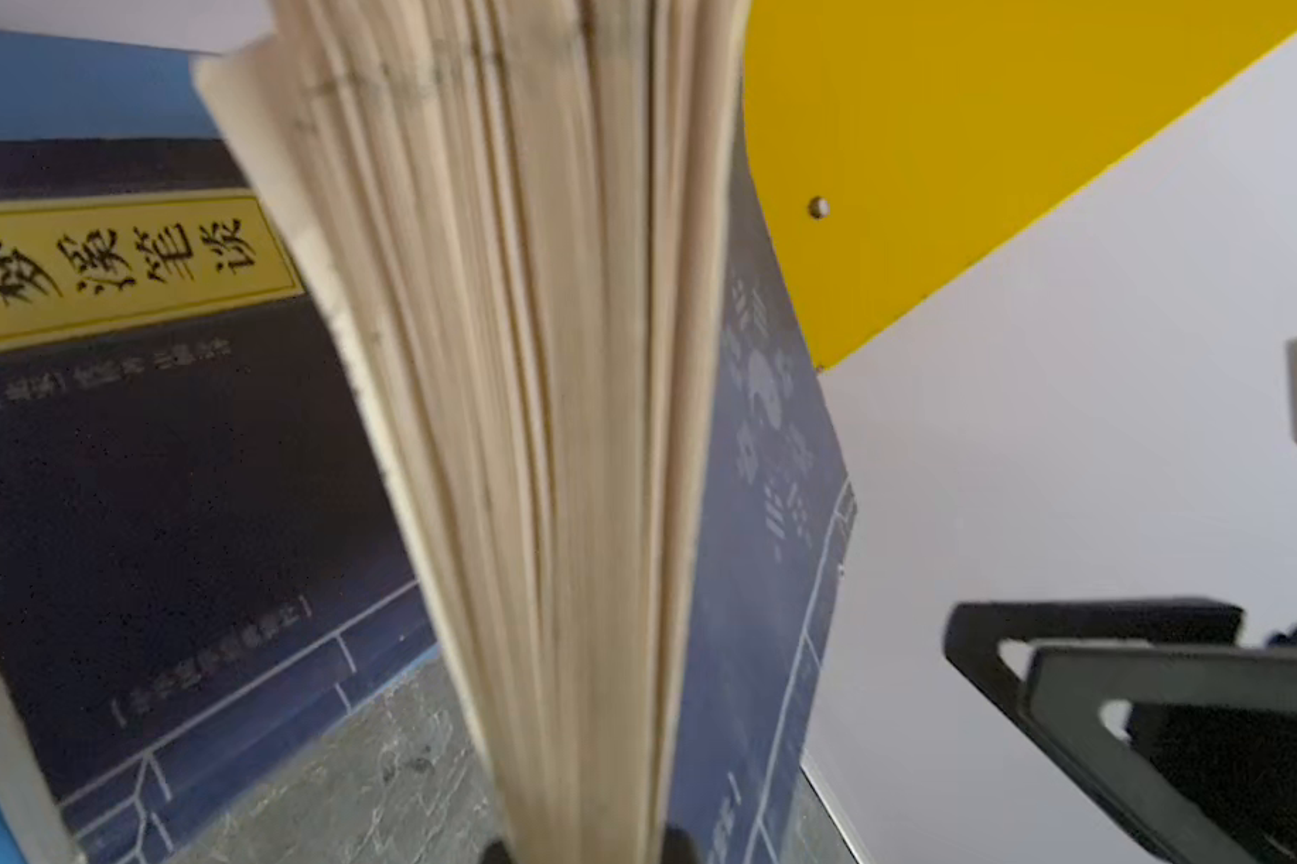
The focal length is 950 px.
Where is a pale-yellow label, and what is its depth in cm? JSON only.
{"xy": [36, 273], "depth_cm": 19.9}
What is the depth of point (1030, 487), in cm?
55.8
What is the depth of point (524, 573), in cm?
7.1
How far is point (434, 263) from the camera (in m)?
0.069
